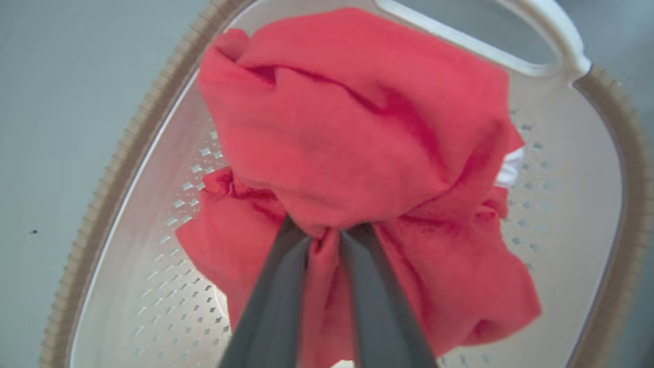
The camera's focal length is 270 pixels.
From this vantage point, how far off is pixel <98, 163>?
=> 30 cm
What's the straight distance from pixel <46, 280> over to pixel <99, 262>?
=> 25 cm
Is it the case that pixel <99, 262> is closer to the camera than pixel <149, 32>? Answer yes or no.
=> yes
